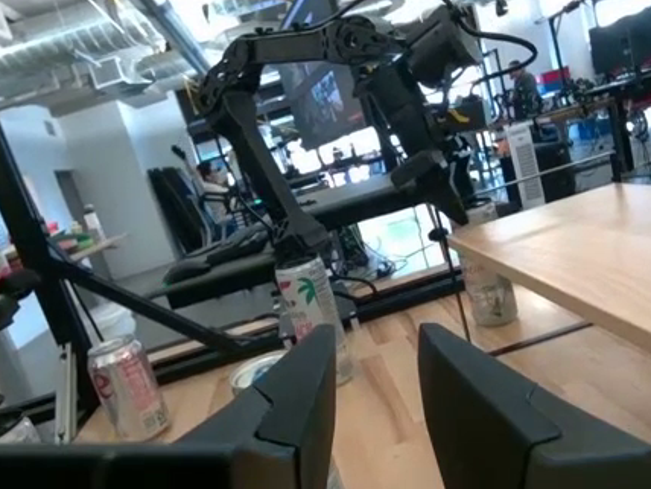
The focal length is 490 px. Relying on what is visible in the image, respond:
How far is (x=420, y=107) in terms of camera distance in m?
0.581

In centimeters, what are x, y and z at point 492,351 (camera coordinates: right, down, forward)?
(19.1, 12.2, 56.0)

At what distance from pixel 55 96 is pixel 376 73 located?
16.906 ft

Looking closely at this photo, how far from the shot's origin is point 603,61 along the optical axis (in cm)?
380.3

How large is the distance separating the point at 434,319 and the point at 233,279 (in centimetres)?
64.2

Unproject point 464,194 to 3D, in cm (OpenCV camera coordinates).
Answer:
(17.2, -6.1, 60.8)

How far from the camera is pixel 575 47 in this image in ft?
14.490

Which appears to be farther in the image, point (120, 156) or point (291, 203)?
point (120, 156)

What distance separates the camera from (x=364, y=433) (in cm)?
47.4

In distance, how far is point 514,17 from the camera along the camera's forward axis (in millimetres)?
4738

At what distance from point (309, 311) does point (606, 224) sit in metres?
0.331

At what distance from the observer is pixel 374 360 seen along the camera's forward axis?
0.626 metres

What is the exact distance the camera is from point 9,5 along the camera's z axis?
3.728 m

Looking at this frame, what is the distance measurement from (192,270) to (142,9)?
3.130m

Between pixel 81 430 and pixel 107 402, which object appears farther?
pixel 81 430

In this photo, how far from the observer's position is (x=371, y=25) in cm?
58.1

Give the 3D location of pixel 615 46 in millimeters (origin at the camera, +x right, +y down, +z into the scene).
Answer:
(2221, -1513, 3754)

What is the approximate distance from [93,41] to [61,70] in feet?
2.081

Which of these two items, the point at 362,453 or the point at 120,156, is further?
the point at 120,156

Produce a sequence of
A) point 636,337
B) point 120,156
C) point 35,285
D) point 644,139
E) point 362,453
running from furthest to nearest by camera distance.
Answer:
point 120,156 → point 644,139 → point 35,285 → point 362,453 → point 636,337

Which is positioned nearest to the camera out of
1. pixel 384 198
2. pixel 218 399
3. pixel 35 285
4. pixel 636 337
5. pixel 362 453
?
pixel 636 337

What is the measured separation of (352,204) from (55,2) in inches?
147.20

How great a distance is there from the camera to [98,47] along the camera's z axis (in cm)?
425.3
